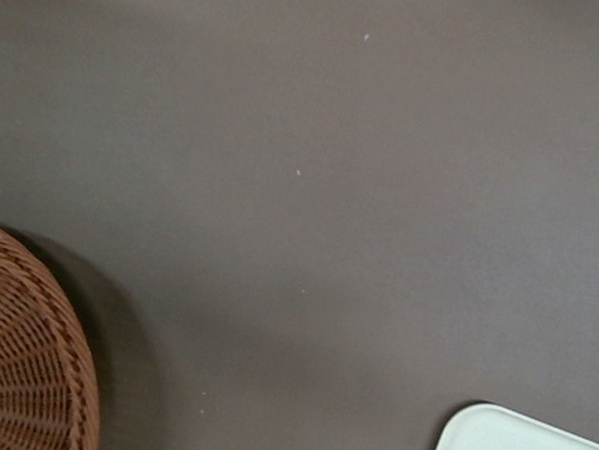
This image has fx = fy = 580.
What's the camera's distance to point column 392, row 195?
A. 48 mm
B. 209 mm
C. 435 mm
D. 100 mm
C

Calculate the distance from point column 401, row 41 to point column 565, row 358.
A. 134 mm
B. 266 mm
B

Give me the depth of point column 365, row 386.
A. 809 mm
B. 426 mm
B

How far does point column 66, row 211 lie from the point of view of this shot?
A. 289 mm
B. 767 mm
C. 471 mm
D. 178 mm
C

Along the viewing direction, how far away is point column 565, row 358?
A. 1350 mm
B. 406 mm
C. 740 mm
B

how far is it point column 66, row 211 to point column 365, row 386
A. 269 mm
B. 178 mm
A

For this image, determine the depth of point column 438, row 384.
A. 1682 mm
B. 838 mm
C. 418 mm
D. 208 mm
C

